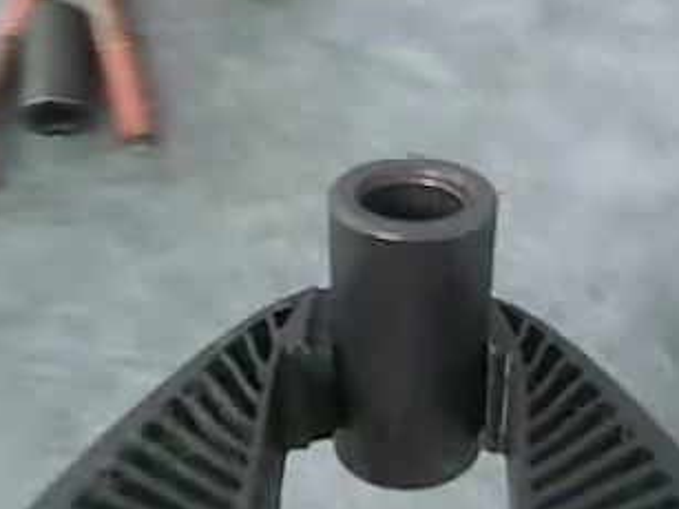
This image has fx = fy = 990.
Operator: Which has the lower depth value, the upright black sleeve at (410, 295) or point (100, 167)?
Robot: The upright black sleeve at (410, 295).
